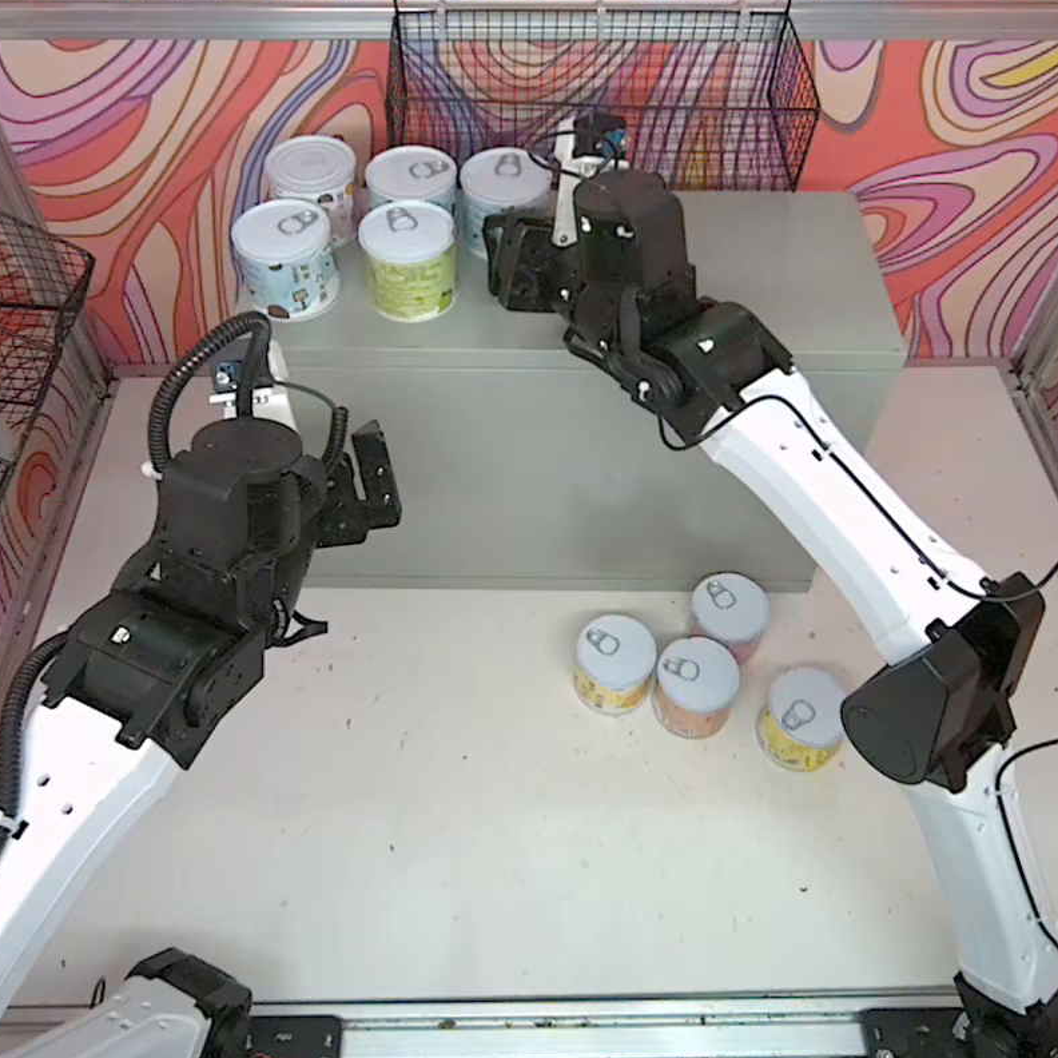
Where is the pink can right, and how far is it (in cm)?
(726, 605), 95.3 cm
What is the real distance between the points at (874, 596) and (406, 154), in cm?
52.3
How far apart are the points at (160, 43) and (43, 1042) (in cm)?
84.6
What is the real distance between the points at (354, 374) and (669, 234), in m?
0.310
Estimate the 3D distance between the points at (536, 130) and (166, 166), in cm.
40.1
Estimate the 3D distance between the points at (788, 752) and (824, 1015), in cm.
20.9
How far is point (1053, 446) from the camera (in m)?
1.232
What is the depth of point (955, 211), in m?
1.132
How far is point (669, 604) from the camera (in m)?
1.021
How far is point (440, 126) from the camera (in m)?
1.038
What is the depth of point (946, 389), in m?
1.261
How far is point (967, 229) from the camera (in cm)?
113.8
